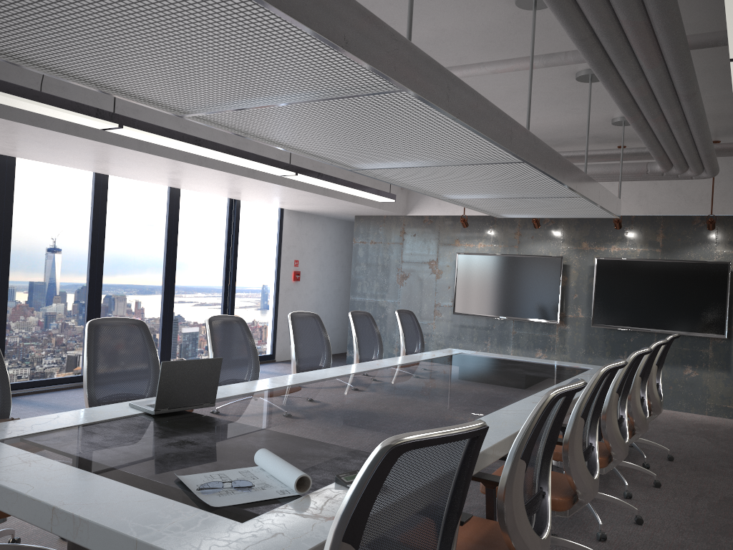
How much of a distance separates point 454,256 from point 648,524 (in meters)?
6.08

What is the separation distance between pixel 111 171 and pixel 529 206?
466 cm

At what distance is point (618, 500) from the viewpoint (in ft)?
13.7

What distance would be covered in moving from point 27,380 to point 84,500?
581 cm

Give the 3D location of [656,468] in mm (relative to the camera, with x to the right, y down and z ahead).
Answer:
(2519, 1674, 5509)

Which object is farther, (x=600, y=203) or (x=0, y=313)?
(x=0, y=313)

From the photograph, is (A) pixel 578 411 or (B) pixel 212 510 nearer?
(B) pixel 212 510

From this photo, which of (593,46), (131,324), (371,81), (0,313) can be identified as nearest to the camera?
(371,81)

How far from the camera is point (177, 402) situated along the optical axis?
3296 mm

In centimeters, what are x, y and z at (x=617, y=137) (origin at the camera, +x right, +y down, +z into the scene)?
(301, -165, 761)

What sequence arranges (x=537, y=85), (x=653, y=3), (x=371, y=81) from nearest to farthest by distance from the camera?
(x=371, y=81) < (x=653, y=3) < (x=537, y=85)

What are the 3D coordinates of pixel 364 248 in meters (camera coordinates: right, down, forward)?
(-0.03, -0.44, 10.76)

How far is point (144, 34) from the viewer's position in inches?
87.0

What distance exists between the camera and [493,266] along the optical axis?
9.44 m

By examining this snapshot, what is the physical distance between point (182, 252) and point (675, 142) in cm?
630

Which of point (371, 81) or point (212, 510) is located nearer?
point (212, 510)

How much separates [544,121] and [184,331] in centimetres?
555

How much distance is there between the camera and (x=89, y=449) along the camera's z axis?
2.59 meters

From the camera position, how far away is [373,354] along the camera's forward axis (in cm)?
629

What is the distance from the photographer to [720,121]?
262 inches

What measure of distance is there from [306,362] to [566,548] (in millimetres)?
2620

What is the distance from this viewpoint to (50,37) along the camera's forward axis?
230cm

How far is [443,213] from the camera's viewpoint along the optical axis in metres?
10.0
